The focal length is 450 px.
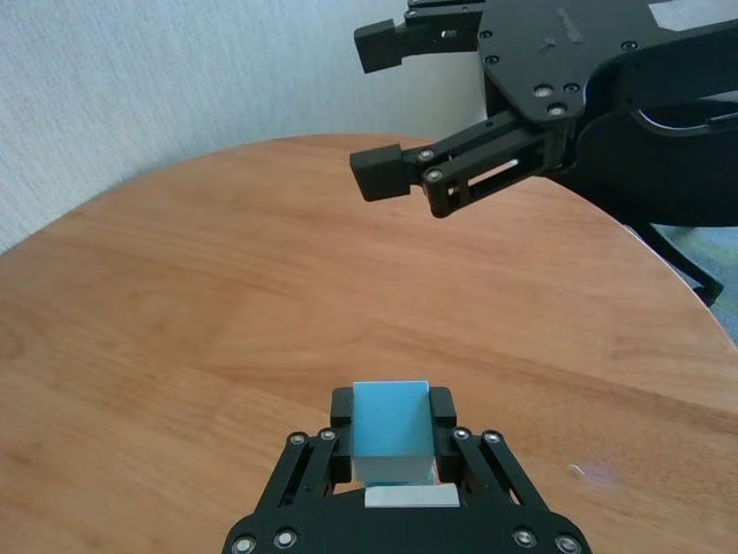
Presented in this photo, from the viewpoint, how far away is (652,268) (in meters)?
0.327

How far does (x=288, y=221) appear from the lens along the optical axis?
0.402 metres

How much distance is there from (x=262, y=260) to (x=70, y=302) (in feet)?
0.513

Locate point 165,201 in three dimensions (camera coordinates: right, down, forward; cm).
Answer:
(-19.3, -7.8, 44.0)

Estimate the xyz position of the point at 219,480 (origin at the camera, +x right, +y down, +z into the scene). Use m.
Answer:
(-0.082, 0.113, 0.255)

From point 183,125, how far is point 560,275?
42.7cm

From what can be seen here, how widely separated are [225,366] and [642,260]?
0.311 m

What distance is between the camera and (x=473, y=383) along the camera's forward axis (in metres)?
0.281

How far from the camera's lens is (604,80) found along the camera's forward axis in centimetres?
15.1

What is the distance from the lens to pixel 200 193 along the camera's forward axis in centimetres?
44.3

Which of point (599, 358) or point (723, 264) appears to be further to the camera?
point (723, 264)

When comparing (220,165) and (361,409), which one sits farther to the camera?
(220,165)

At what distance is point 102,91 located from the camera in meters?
0.426

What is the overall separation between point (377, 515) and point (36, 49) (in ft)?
1.497

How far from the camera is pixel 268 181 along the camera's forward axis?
446 mm

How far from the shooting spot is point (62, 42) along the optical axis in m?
0.385

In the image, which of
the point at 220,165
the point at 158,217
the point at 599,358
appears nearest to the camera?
the point at 599,358

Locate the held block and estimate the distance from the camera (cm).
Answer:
[392, 428], 15.6 cm
